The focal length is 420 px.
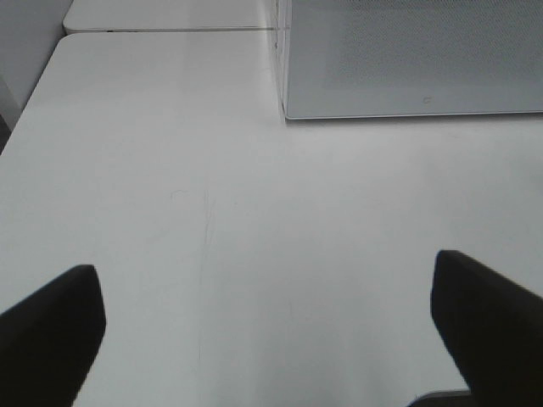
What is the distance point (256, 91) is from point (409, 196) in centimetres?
25.6

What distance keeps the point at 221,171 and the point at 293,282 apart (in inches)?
6.40

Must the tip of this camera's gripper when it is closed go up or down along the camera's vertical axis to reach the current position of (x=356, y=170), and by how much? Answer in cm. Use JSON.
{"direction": "up", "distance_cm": 4.8}

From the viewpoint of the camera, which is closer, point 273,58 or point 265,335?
point 265,335

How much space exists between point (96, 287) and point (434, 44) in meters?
0.447

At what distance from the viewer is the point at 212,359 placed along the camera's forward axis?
13.80 inches

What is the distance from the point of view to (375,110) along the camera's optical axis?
0.521 metres

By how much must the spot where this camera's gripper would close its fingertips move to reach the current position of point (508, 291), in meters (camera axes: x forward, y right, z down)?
(-0.027, 0.053, -0.008)

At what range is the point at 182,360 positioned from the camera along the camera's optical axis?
0.350m

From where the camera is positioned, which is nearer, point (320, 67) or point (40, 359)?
point (40, 359)

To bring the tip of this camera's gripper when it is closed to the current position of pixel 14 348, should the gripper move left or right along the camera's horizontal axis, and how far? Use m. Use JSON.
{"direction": "left", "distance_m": 0.049}

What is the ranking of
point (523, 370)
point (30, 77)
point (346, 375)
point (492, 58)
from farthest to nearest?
point (30, 77) → point (492, 58) → point (346, 375) → point (523, 370)

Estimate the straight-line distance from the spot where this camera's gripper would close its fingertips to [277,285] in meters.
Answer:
0.280

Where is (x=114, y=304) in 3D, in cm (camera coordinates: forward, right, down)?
(38.3, -14.1, 10.9)

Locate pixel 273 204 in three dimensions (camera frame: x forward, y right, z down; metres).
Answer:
(0.457, 0.004, 0.022)

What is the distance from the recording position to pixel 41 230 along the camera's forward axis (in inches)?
17.19

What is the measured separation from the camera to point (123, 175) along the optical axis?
48.5cm

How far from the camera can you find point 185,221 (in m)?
0.442

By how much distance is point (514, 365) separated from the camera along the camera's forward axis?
0.087 meters

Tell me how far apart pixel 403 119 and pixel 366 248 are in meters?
0.208

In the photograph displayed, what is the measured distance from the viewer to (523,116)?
21.38 inches

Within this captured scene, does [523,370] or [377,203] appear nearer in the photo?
[523,370]

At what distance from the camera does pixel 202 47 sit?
65.9cm

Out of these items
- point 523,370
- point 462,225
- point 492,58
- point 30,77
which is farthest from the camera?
point 30,77

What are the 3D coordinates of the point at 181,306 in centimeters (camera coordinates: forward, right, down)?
(38.2, -8.0, 11.0)

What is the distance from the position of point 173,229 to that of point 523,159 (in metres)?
0.408

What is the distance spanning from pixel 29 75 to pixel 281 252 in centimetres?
44.2
